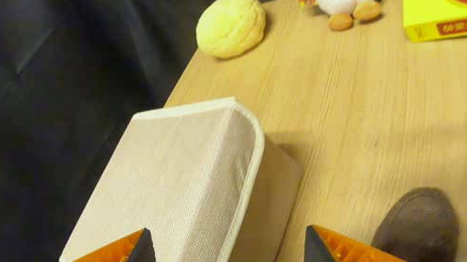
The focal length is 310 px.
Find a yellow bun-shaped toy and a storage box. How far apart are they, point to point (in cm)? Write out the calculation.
Yellow bun-shaped toy: at (233, 17), depth: about 62.4 cm
Storage box: at (199, 178), depth: about 26.1 cm
Difference across the image: about 29.3 cm
Depth difference = 62.4 - 26.1 = 36.3 cm
Straight-line distance = sqrt(difference across the image^2 + depth difference^2) = sqrt(29.3^2 + 36.3^2) = 46.6 cm
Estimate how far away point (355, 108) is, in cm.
41.7
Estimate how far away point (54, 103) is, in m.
0.875
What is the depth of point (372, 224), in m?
0.297
